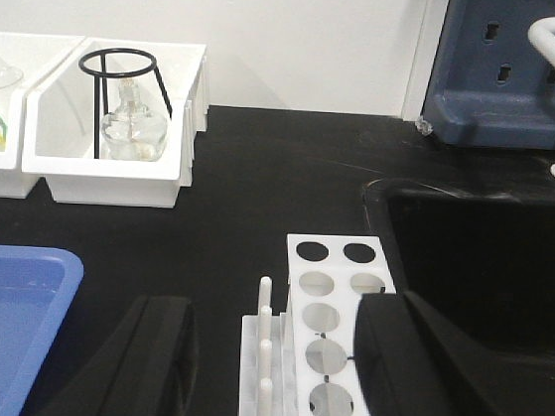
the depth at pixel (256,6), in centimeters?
66.5

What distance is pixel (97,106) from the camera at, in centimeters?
51.5

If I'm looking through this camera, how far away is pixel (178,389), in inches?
3.7

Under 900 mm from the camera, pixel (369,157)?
Yes.

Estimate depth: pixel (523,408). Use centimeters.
7.2

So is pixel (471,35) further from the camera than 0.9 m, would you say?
No.

